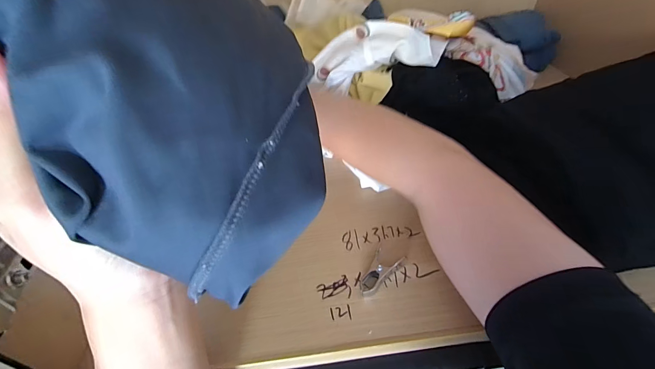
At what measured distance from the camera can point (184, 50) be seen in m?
0.106

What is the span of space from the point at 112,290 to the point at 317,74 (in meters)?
0.290

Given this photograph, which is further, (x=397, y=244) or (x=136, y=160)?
(x=397, y=244)

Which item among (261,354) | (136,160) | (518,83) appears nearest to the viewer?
(136,160)

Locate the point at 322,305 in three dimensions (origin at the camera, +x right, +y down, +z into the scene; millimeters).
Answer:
(-4, 102, 268)

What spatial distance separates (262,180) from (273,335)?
7.33 inches

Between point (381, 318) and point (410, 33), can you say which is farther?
point (410, 33)

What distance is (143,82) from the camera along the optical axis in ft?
0.318

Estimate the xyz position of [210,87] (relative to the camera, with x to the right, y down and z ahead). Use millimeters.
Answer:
(-40, -33, 108)

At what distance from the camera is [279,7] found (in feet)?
1.679

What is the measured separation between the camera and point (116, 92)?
0.093 m

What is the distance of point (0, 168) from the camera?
0.114m

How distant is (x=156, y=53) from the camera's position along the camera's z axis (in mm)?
101

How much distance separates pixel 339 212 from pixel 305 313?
0.373 ft

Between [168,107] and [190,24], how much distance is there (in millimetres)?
34

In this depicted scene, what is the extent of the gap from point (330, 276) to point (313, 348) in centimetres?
6.3

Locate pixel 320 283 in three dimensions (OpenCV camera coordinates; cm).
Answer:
(-0.6, 8.9, 28.3)

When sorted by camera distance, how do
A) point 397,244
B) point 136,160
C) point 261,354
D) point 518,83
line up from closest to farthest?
point 136,160 → point 261,354 → point 397,244 → point 518,83

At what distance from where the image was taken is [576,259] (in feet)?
0.624

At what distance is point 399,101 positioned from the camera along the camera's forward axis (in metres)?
0.358

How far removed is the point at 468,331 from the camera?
0.788 feet

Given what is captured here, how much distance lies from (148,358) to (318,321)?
128mm

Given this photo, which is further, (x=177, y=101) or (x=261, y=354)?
(x=261, y=354)
